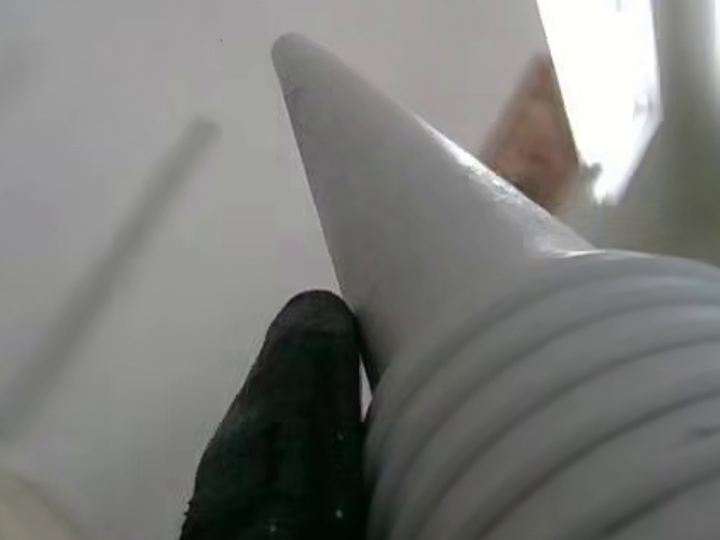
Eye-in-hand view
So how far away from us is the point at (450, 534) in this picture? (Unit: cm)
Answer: 6.4 cm
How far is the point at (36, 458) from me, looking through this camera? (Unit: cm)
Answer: 87.1 cm
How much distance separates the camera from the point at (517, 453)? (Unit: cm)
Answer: 6.5 cm
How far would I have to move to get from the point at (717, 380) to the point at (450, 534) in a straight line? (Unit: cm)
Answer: 2.8 cm
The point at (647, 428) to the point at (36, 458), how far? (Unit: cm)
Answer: 94.3 cm
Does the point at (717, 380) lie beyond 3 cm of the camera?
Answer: Yes
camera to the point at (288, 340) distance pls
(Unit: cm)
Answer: 7.8 cm
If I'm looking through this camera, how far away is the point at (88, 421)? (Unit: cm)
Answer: 90.8 cm
